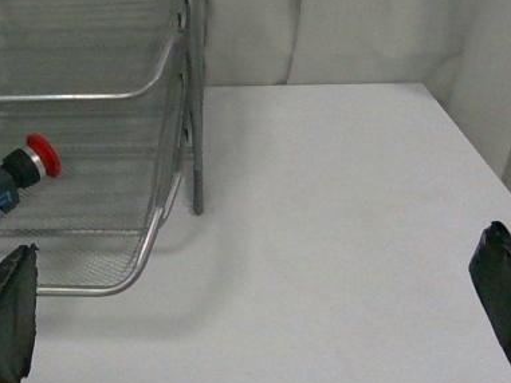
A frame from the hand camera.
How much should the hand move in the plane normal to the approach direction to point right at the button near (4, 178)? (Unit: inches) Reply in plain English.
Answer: To center the button near (4, 178) on the tool axis, the gripper moves 5.5 inches left and 5.8 inches down.
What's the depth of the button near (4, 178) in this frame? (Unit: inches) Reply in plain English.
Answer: Relative to the camera, the button near (4, 178) sits at a depth of 14.7 inches.
